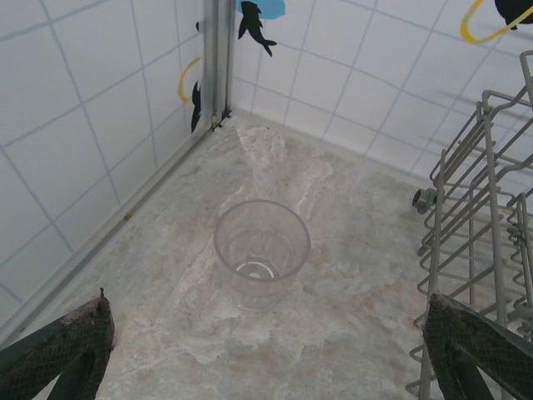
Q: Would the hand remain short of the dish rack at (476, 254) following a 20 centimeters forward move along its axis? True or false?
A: True
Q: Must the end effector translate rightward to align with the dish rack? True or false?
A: True
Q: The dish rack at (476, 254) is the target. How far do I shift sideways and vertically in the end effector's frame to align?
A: Right: 26.5 centimeters, down: 17.5 centimeters
